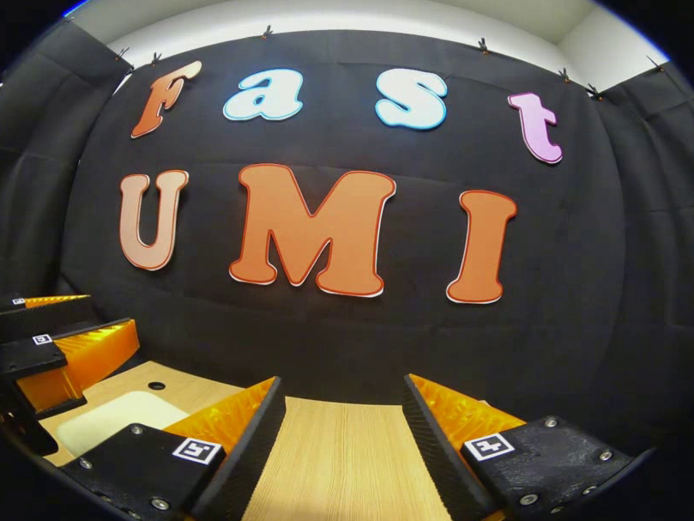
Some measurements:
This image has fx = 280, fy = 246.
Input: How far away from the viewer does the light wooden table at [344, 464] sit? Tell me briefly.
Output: Depth: 417 mm.
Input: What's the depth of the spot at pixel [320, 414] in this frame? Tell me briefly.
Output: The depth is 620 mm.
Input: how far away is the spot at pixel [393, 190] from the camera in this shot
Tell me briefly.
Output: The spot at pixel [393, 190] sits about 584 mm away.
